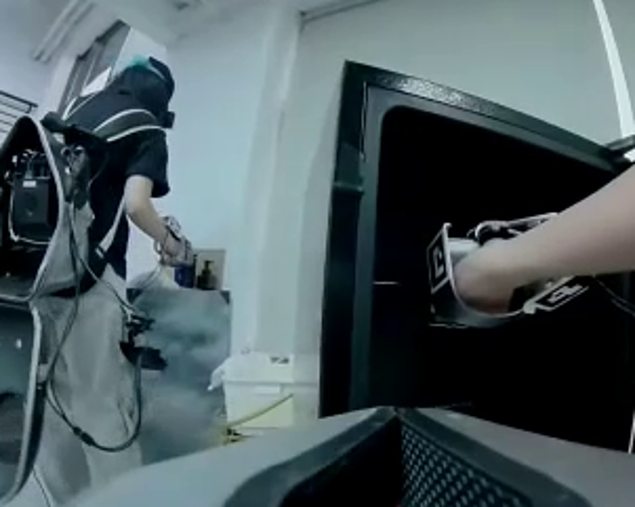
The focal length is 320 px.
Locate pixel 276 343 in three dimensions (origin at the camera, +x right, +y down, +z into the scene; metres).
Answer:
(-0.220, 0.464, 1.631)

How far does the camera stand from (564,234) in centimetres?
20.1

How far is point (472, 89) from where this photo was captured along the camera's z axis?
1247 millimetres

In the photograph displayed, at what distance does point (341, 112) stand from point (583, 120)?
140.0cm

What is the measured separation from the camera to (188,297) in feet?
4.353

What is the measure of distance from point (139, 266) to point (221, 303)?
93.9 cm

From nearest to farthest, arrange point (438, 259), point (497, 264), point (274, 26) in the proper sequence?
point (497, 264), point (438, 259), point (274, 26)

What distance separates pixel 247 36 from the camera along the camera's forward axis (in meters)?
1.792

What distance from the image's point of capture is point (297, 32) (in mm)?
1829

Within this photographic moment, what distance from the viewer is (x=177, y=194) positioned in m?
1.891

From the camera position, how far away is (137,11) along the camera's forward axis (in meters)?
1.917

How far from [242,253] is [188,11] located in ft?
6.468

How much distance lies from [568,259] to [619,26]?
1.759m

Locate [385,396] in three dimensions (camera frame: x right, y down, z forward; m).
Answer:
(0.100, 0.225, 0.462)

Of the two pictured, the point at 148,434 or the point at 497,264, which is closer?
the point at 497,264

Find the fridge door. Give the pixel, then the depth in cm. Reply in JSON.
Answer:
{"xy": [554, 179], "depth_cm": 29.1}

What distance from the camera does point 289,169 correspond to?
5.600 ft

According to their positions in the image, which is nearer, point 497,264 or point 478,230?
point 497,264
